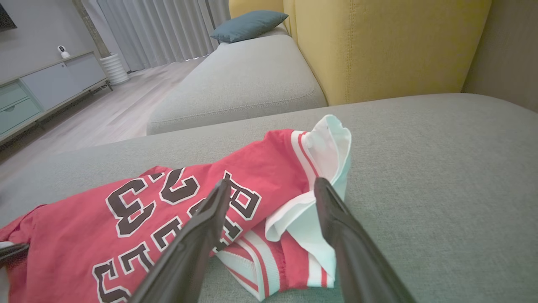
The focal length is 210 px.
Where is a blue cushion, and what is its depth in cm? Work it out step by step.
Position in the image: (248, 23)
Endpoints: (214, 39), (283, 13)
Size in the image = √((283 − 214)² + (39 − 13)²) = 74 px
Real size ≈ 55.6 cm
Depth = focal length × real size ÷ size in the image = 210 × 55.6 ÷ 74 = 157.8 cm
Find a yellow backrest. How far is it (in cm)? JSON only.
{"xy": [390, 46], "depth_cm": 42.1}
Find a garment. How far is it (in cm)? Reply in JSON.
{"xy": [269, 168], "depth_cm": 20.2}
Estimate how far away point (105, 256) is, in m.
0.175
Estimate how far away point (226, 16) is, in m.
3.086
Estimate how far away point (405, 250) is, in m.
0.167
